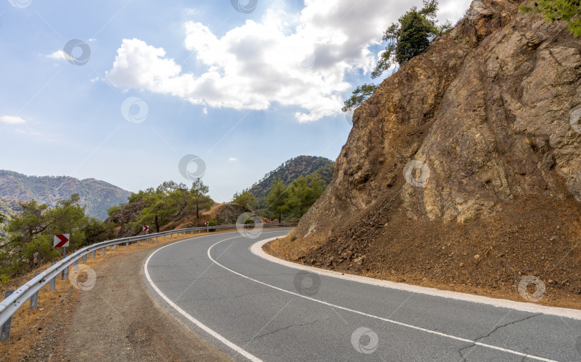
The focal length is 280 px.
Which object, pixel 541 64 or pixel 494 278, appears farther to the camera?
pixel 541 64

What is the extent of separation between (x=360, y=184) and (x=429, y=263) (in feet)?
31.5

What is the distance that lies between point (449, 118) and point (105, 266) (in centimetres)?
2022

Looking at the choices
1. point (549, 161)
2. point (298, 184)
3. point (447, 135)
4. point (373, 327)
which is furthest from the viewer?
point (298, 184)

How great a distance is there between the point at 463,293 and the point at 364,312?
4.46 m

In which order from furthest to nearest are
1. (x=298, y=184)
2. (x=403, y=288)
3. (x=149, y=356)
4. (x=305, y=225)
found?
1. (x=298, y=184)
2. (x=305, y=225)
3. (x=403, y=288)
4. (x=149, y=356)

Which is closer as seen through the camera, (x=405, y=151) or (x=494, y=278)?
(x=494, y=278)

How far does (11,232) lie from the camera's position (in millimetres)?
34062

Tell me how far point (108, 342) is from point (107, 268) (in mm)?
9140

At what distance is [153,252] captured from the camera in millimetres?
19094

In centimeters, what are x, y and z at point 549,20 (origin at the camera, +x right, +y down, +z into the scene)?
(880, -544, 962)

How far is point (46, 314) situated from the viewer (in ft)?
22.3

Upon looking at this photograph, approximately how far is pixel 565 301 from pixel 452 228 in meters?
5.12

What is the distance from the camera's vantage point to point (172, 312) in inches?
277

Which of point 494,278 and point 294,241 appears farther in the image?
point 294,241

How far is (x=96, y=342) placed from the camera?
209 inches

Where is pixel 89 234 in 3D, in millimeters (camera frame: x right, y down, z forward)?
(-34743, 9228, 48938)

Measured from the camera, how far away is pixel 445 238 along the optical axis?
12.9 meters

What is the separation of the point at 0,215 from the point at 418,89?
32.4 metres

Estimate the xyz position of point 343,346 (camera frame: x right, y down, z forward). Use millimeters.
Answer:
(950, 2981, 5109)

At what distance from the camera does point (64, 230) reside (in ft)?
127

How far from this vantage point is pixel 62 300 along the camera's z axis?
7.86 metres

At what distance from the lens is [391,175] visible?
1953 cm
